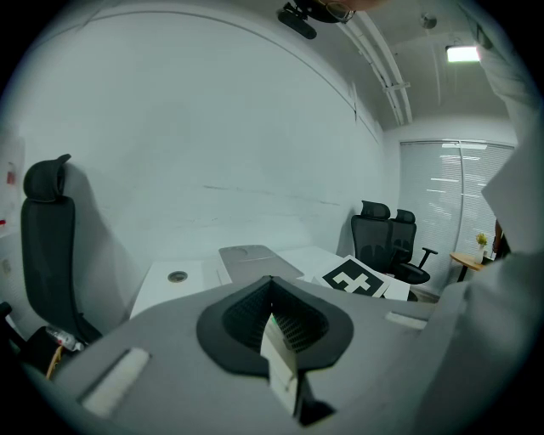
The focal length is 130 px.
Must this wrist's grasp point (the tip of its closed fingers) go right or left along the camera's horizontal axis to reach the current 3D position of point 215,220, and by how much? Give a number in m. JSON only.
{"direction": "left", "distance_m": 0.249}

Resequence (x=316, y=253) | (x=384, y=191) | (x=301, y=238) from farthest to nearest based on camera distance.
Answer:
(x=384, y=191) → (x=301, y=238) → (x=316, y=253)

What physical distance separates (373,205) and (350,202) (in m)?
0.246

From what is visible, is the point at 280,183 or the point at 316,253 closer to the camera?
the point at 280,183

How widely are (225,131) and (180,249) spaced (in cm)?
53.2

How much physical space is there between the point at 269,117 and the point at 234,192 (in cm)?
43.6

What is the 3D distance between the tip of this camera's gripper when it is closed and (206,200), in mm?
482

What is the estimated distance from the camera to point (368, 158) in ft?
4.277

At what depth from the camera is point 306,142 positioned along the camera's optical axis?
2.379ft

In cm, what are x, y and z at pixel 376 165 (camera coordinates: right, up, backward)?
(154.7, 74.3, -151.6)

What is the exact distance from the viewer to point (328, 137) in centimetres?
83.3

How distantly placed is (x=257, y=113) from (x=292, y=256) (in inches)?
29.88

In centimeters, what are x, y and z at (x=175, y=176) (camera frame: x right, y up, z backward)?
(-36.6, 14.9, -41.0)

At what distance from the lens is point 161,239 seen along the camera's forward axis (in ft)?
1.341

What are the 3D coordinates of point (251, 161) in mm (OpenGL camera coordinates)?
(-97, 249, -565)

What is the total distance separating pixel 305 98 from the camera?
0.669m

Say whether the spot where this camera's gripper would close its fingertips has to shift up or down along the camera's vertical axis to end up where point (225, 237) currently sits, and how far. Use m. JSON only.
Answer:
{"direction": "down", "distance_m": 0.046}

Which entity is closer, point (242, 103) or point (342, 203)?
point (242, 103)

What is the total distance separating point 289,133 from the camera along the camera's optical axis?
65.0 centimetres

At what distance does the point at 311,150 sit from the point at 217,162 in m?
0.586

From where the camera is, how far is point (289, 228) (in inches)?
29.61

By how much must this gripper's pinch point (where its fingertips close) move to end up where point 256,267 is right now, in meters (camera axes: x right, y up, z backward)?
(-0.054, -0.098, -0.248)

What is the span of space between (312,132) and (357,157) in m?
0.727

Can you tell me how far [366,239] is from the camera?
103.5 cm

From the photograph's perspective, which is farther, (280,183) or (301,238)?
(301,238)

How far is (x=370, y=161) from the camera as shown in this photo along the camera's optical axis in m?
1.345

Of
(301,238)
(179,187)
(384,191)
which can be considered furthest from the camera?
(384,191)
